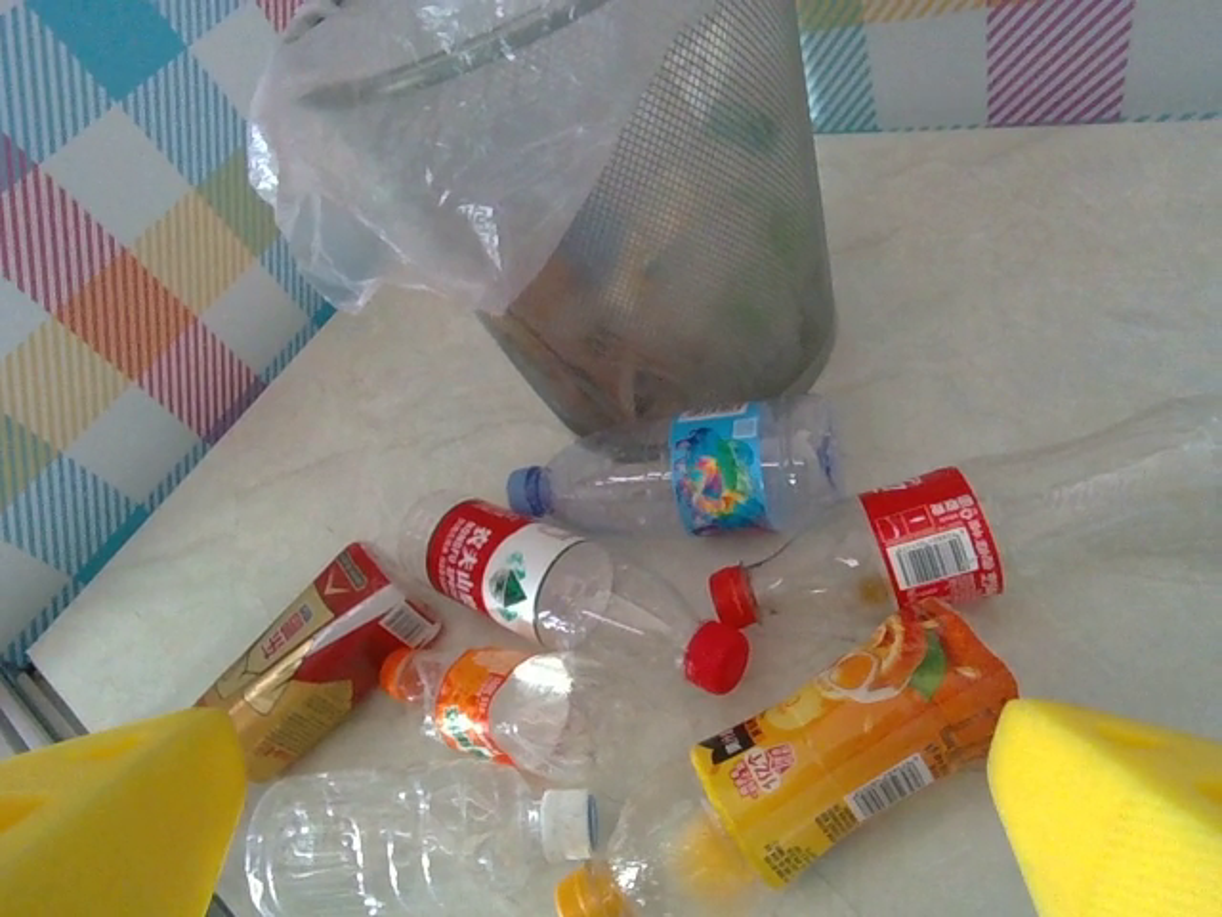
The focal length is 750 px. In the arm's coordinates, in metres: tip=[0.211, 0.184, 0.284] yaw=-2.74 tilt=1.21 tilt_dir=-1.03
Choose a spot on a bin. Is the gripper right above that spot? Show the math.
Bin: pixel (707, 230)
Spot straight below the gripper: below the image
Error right in the image ≈ 0.010 m
Error up in the image ≈ 0.284 m
Image right, in the arm's axes = (cos(yaw), sin(yaw)) = (cos(-2.74), sin(-2.74)) = (-0.920, -0.391)
Image up, in the arm's axes = (-sin(yaw), cos(yaw)) = (0.391, -0.920)
Move = error right * image right + error up * image up = 0.010 * (-0.920, -0.391) + 0.284 * (0.391, -0.920) = (0.102, -0.265) m
Target = tip + move = (0.211, 0.184) + (0.102, -0.265) = (0.313, -0.081) m
Distance to move = sqrt(0.102^2 + (-0.265)^2) = 0.284 m
Lined up (within 0.02 m)? 0.284 >= 0.02, so no
